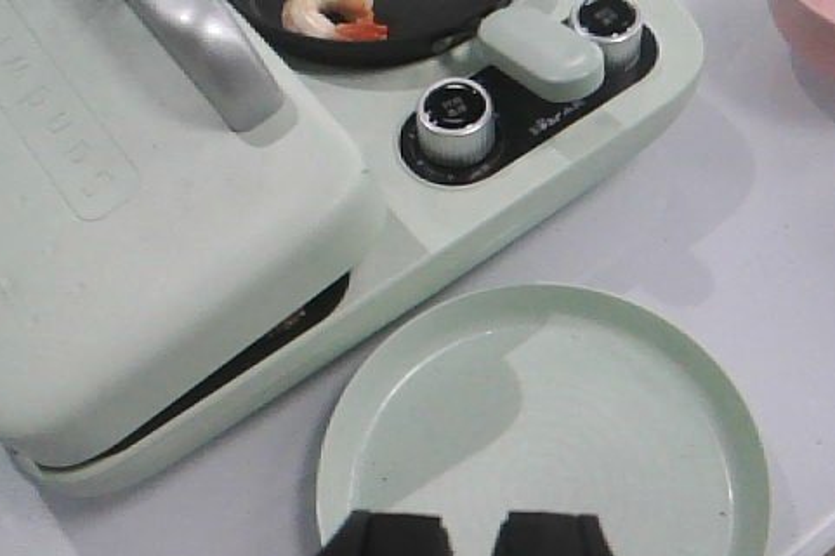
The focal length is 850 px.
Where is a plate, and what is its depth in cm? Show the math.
Position in the image: (551, 398)
Endpoints: (321, 529), (761, 446)
Size in the image = sqrt((761 - 321)^2 + (529 - 446)^2) = 448 px
True size: about 18.4 cm
Depth = focal length * true size / size in the image = 850 * 18.4 / 448 = 34.9 cm
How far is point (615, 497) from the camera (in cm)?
36.0
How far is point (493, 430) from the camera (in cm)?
37.5
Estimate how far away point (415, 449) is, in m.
0.372
